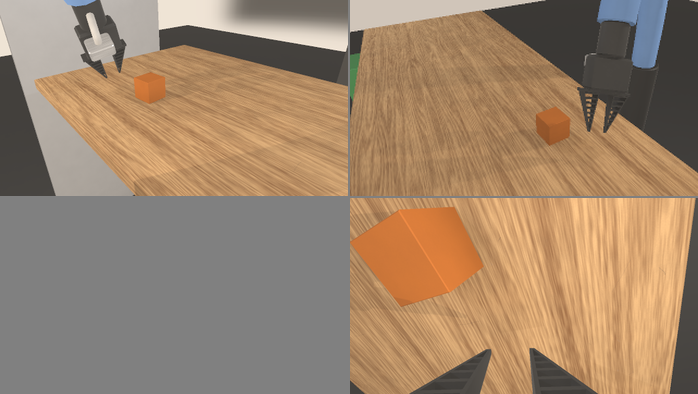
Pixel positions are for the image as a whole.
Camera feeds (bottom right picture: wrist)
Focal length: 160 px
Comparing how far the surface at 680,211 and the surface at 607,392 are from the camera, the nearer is the surface at 680,211.
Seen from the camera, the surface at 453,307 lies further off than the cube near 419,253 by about 8.7 centimetres.
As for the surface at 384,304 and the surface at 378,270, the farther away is the surface at 384,304.
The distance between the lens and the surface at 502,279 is 15.2 centimetres.
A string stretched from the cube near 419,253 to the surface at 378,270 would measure 4.1 centimetres.
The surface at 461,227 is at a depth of 13.2 centimetres.
